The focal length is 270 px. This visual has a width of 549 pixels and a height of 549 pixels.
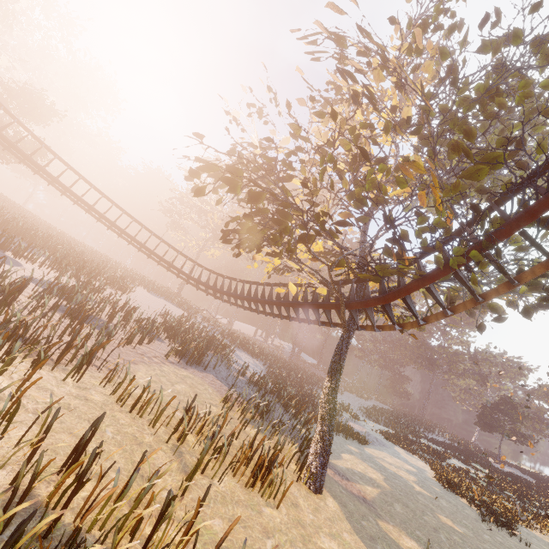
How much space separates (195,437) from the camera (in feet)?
28.9

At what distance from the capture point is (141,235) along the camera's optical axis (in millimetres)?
70500

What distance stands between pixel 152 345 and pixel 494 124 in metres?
18.8

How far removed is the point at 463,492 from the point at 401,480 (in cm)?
501

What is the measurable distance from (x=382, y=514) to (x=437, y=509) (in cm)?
519

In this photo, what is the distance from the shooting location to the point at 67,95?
4750cm

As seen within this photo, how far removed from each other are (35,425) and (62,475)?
5.94 ft

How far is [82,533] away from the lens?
4223mm

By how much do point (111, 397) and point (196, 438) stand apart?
9.12ft

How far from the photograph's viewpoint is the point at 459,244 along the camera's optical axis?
7379 mm

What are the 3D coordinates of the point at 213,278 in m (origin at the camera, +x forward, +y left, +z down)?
(52.75, 11.79, 0.74)

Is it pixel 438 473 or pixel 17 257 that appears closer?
pixel 17 257

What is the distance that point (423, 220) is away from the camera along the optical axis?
283 inches

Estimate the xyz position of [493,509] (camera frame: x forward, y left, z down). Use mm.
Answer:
(16594, -13249, 14182)

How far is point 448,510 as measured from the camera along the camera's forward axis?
14336 mm

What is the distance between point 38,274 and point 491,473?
41.1m

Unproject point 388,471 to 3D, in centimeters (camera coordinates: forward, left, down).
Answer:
(1694, -701, 1215)

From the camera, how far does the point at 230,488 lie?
292 inches

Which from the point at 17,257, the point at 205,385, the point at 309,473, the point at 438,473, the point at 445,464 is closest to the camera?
the point at 309,473

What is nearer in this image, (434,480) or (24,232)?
(434,480)

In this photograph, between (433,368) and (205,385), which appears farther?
(433,368)

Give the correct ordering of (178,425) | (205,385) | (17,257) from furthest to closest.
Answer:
(17,257) > (205,385) > (178,425)

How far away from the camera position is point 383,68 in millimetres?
9352
